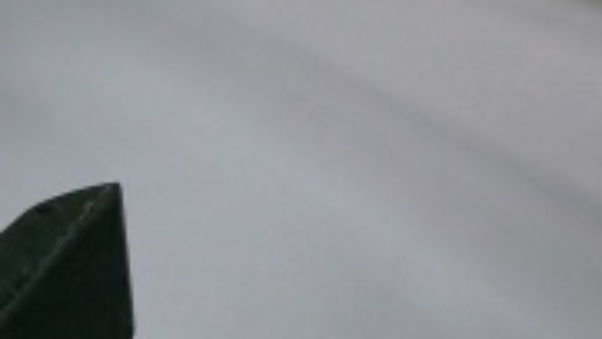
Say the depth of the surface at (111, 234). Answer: 9.1 centimetres
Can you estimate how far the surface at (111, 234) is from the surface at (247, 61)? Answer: 16.8 centimetres
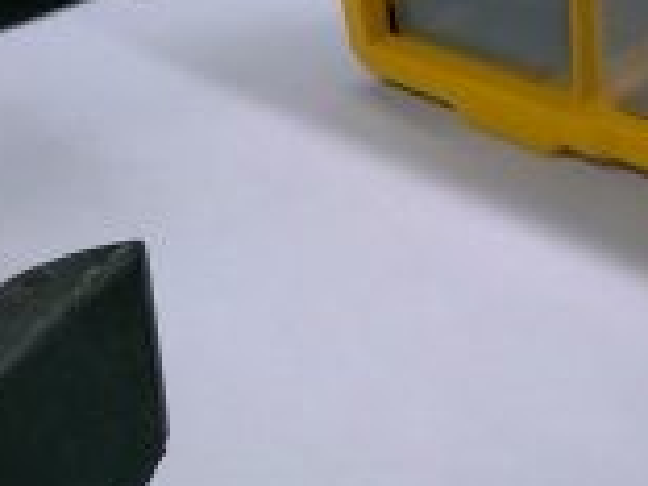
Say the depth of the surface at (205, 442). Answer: 27.7 centimetres
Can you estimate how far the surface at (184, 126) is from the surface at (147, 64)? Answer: 8.7 centimetres
